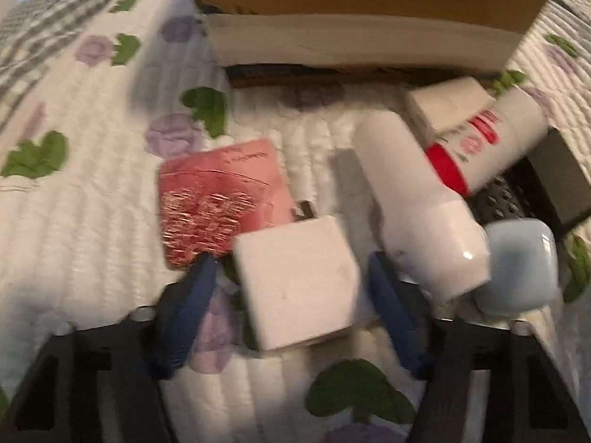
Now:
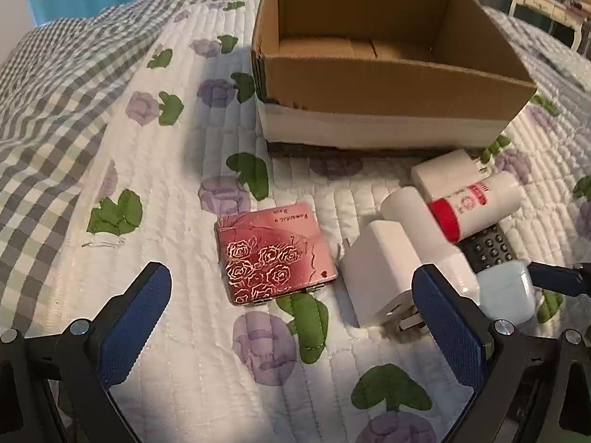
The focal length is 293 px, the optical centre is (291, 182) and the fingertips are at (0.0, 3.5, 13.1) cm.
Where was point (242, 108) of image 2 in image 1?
[206, 41]
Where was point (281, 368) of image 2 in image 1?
[219, 352]
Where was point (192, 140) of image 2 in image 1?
[144, 78]
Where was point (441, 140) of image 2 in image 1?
[440, 57]
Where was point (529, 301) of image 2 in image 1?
[551, 274]
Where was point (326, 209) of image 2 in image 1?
[294, 146]
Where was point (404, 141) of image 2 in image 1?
[390, 55]
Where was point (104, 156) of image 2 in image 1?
[36, 98]
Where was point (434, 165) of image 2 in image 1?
[435, 91]
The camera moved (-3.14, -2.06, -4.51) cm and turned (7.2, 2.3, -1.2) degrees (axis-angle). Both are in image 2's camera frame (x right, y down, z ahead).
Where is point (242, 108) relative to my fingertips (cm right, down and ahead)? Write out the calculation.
Same point in image 1: (206, 41)
Lens distortion: too large to triangulate
Estimated depth ≈ 27.2 cm
Right of the camera ≈ -4.7 cm
Down from the camera ≈ -7.1 cm
Offset = (right, down, depth) - fingertips = (-4.7, -7.1, 27.2) - (0.0, 3.5, 13.1) = (-4.7, -10.6, 14.1) cm
Would closing now pinch that exact spot? no
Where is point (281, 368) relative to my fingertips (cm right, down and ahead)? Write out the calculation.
Same point in image 1: (219, 352)
Lens distortion: too large to triangulate
Estimated depth ≈ 14.2 cm
Right of the camera ≈ -0.6 cm
Down from the camera ≈ 10.6 cm
Offset = (right, down, depth) - fingertips = (-0.6, 10.6, 14.2) - (0.0, 3.5, 13.1) = (-0.6, 7.1, 1.1) cm
Would closing now pinch that exact spot? no
